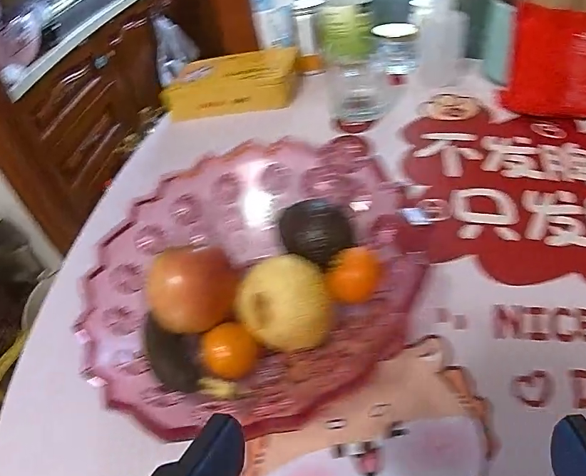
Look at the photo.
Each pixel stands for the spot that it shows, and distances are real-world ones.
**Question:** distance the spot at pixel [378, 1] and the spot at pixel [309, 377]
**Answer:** 58.6 centimetres.

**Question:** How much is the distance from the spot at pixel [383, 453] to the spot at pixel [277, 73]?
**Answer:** 47.2 centimetres.

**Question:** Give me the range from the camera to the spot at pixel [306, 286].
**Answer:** 28.9 centimetres.

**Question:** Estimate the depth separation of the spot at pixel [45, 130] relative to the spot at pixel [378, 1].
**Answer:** 58.1 centimetres.

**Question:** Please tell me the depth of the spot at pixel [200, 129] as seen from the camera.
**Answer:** 58.6 centimetres.

